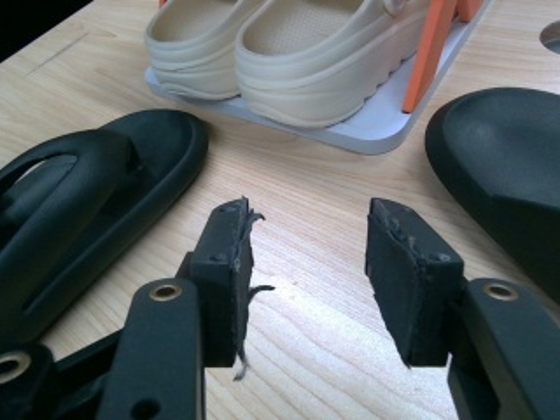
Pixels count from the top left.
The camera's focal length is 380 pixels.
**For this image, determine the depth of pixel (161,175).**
Approx. 244 millimeters.

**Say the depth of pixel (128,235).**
Approx. 228 millimeters.

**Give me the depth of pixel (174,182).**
Approx. 243 millimeters.

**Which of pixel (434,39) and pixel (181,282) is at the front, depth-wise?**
Pixel (181,282).

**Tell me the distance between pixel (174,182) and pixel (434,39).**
Approx. 180 millimeters.

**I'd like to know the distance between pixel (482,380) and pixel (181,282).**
Approx. 57 millimeters.

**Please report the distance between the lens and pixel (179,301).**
Approx. 67 millimeters.

